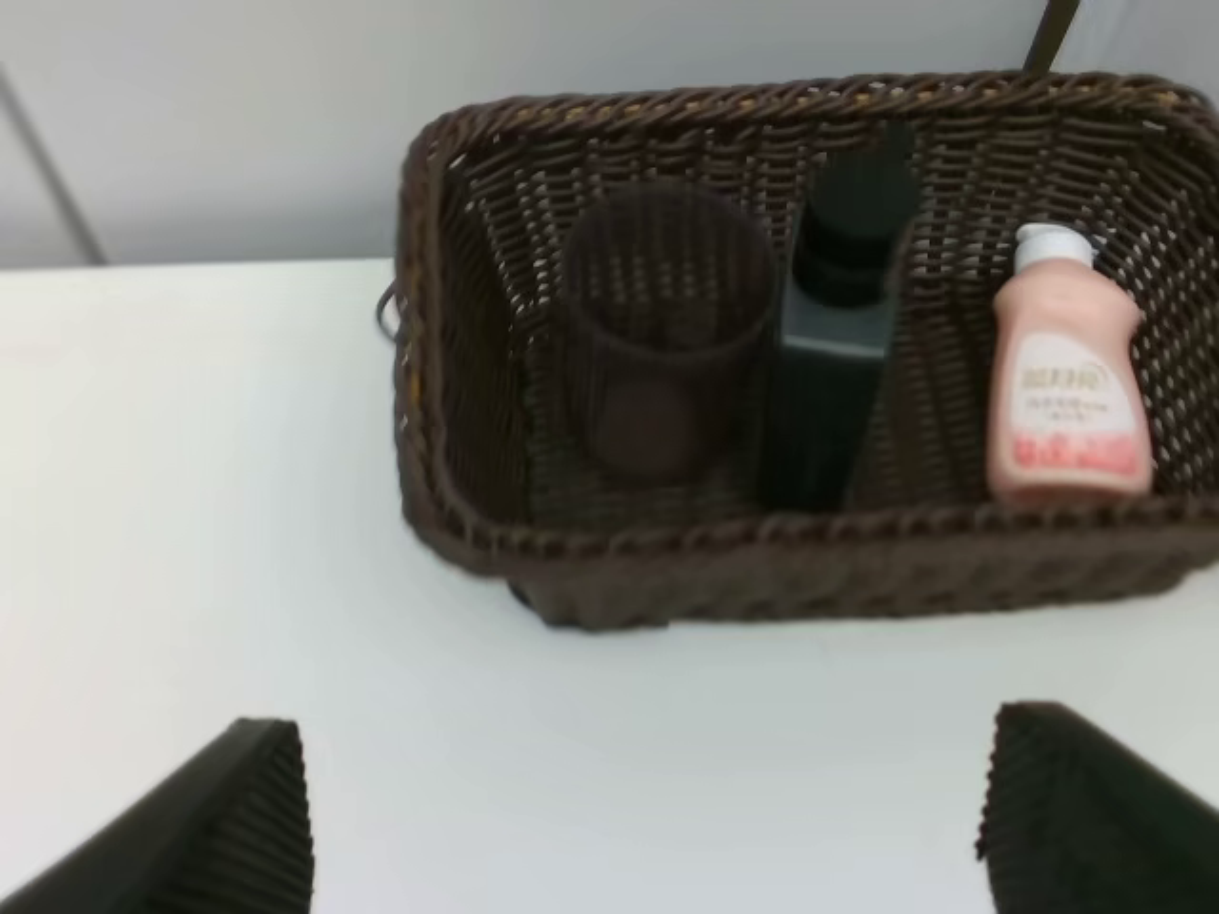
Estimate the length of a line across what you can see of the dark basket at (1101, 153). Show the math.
Physical span ≈ 19.2 cm
Edge pixels: (799, 85), (820, 616)
Apparent span = √((820 - 799)² + (616 - 85)²) = 531 px
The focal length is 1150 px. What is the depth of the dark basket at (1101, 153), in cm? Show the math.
Distance = focal length × physical span / apparent span = 1150 × 19.2 / 531 = 41.6 cm
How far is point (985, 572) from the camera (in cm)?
36.5
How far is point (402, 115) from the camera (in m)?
0.47
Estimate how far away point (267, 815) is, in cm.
10.7
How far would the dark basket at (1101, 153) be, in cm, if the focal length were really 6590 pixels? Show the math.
Distance = focal length × physical span / apparent span = 6590 × 19.2 / 531 = 238.3 cm
